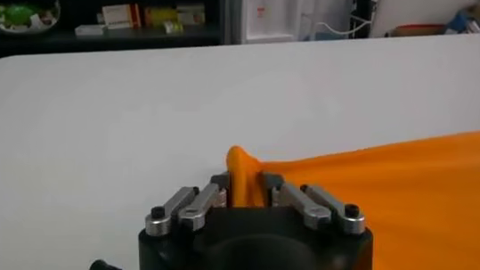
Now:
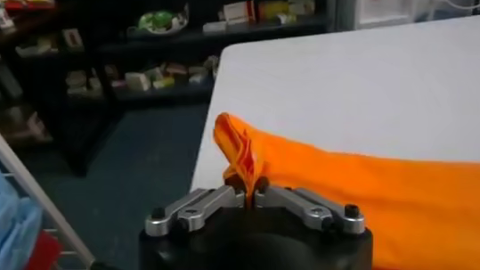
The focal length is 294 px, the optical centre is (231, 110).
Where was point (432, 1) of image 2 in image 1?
[313, 23]
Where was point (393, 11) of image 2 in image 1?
[278, 29]
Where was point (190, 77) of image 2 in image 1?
hidden
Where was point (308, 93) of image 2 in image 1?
[54, 143]
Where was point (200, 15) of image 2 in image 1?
[73, 15]
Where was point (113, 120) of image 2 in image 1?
out of view
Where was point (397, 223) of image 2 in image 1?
out of view
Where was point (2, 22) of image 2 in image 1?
out of view
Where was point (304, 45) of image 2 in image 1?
[107, 63]
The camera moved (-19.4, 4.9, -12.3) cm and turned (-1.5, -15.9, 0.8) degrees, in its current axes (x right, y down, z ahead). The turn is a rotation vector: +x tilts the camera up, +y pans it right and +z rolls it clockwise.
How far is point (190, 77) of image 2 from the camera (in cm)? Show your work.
In image 1: hidden, so can't triangulate
Depth by eye ≈ 200.2 cm
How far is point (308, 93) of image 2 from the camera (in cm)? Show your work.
In image 1: (54, 143)
Lens distortion: small
Without the rotation = (54, 143) rotated by (1.5, 15.9, -0.8) degrees = (152, 134)
Disparity in x = 152 − 308 = -156 px
Pixels from centre = 152 − 231 = -79 px
Depth = (focal length × move right − pixels from centre × move ahead) / disparity = (294 × (-19.4) − (-79) × (-12.3)) / (-156) = (-5703.6 − 971.7) / (-156) = -6675.3 / (-156) = 42.8 cm
